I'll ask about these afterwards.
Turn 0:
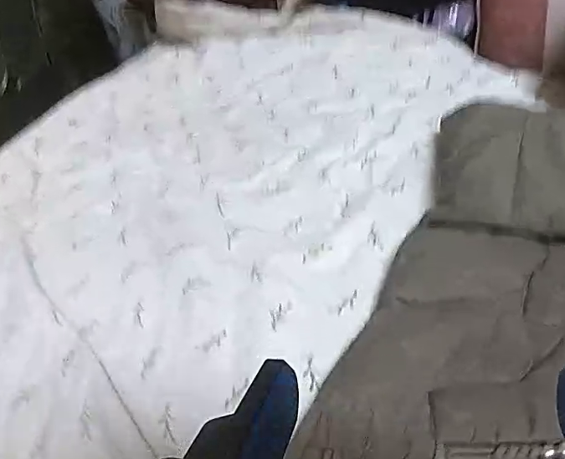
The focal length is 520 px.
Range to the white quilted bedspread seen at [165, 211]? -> 48.6 cm
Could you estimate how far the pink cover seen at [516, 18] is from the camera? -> 63.4 cm
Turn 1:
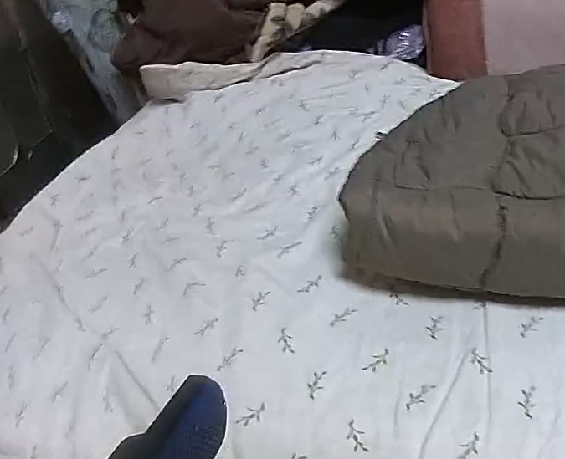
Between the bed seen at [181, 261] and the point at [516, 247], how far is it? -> 33.4 cm
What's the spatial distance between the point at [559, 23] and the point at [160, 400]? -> 72.4 cm
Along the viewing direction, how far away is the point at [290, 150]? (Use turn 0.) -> 54.0 cm
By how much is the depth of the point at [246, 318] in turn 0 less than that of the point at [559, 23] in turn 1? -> 28.6 cm
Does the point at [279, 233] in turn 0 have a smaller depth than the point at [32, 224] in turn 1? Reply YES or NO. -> YES
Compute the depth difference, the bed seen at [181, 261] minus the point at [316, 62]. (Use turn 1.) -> -31.5 cm
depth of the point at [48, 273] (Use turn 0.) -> 44.0 cm
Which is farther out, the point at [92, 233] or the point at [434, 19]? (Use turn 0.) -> the point at [434, 19]
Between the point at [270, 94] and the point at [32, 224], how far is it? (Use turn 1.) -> 41.9 cm
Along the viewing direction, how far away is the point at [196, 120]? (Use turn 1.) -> 81.9 cm
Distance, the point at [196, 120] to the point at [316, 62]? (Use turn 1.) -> 22.5 cm
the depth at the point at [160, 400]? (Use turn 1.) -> 38.7 cm
